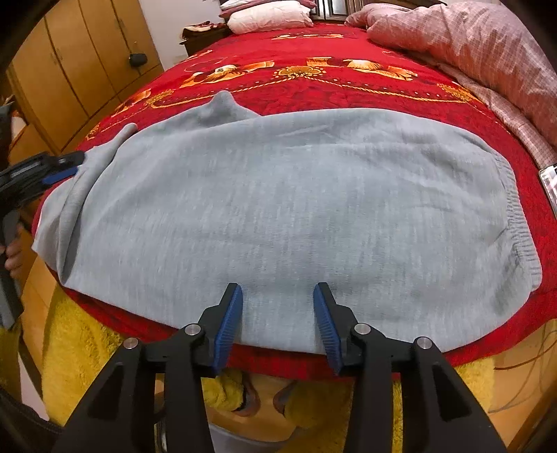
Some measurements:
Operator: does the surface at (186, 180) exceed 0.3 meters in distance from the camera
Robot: no
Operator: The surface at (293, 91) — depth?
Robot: about 22.1 centimeters
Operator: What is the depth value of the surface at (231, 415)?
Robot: about 35.9 centimeters
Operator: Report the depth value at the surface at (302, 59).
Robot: about 31.0 centimeters
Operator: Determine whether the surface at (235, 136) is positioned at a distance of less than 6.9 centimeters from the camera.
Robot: no
